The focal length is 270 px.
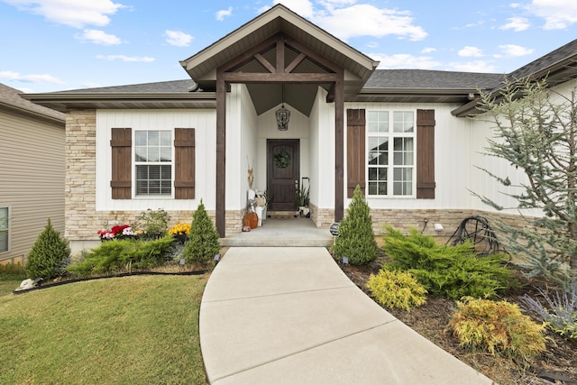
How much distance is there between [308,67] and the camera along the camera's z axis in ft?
20.6

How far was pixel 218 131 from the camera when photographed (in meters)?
5.18

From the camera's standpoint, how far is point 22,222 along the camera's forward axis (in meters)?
9.05

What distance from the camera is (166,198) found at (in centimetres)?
611

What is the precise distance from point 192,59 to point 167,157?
2.28 metres

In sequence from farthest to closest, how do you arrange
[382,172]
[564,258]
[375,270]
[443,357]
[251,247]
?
[382,172] → [251,247] → [375,270] → [564,258] → [443,357]

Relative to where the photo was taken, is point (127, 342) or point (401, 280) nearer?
point (127, 342)

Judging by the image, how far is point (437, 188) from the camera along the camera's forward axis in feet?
20.3

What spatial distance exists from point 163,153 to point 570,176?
6.63 metres

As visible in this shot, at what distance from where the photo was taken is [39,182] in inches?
376

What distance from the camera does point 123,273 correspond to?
164 inches

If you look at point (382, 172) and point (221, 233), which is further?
point (382, 172)

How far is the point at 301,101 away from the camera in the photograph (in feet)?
25.6

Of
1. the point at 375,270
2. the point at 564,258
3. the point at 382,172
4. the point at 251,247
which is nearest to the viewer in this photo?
the point at 564,258

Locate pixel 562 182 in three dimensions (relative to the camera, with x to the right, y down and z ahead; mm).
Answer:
(2753, -100, 2729)

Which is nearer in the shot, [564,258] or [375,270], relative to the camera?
[564,258]

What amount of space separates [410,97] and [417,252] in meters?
3.94

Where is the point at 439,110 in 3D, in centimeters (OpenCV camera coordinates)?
(341, -185, 613)

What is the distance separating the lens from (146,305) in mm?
2975

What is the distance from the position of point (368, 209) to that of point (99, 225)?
227 inches

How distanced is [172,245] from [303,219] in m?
3.99

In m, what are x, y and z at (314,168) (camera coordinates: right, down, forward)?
(0.67, -0.64, 7.11)

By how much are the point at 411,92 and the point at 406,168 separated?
1639 millimetres
